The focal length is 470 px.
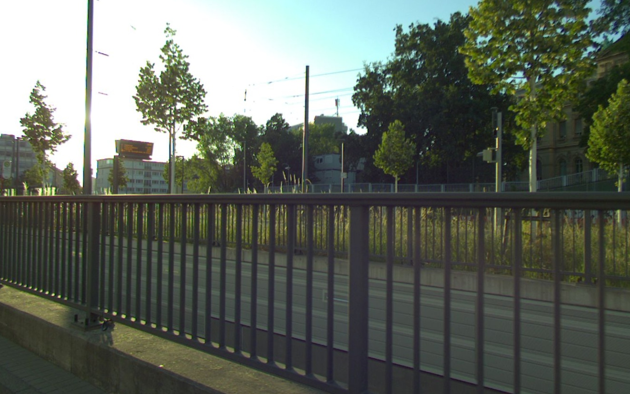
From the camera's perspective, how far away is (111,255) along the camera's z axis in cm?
1313

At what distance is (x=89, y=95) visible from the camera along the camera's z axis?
18.6 meters

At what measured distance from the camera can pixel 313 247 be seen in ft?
32.0

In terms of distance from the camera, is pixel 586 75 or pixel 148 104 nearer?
pixel 586 75

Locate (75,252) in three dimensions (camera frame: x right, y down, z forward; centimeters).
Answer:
(-746, 169, 1436)

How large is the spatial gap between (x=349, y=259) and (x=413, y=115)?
41525mm

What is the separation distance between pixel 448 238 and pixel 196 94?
8.72 metres

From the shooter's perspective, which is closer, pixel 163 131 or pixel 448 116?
pixel 163 131

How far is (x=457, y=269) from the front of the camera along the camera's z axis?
826cm

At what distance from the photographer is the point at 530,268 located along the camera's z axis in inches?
318

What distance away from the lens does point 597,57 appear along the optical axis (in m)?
8.49

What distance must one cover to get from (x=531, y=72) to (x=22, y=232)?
811 centimetres

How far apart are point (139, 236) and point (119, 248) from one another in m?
0.63

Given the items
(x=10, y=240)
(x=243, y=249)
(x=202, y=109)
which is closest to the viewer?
(x=10, y=240)

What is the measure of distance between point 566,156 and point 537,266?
236 feet

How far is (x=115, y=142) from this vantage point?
64.2 feet

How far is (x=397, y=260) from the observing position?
8.59 meters

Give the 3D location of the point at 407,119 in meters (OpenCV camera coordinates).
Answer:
(9.42, -7.71, 49.38)

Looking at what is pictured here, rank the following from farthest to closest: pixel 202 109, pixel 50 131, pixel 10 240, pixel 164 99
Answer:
pixel 50 131 → pixel 202 109 → pixel 164 99 → pixel 10 240

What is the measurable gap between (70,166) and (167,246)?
45703 millimetres

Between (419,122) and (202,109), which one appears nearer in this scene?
(202,109)

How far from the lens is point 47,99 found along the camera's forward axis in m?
20.9

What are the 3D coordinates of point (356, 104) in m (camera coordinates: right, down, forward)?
(4.36, -9.67, 51.01)
